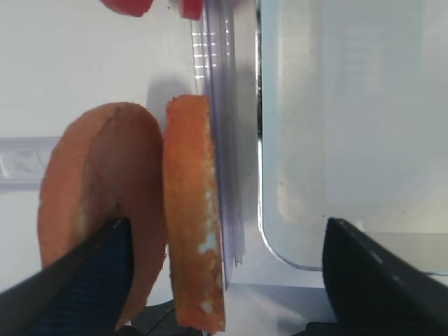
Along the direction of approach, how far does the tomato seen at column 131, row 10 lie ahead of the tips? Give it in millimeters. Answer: Something like 35 millimeters.
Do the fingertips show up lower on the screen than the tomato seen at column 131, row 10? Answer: Yes.
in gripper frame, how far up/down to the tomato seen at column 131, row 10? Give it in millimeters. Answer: It's 72 millimeters up.
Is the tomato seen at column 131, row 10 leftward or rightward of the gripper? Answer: The answer is left.
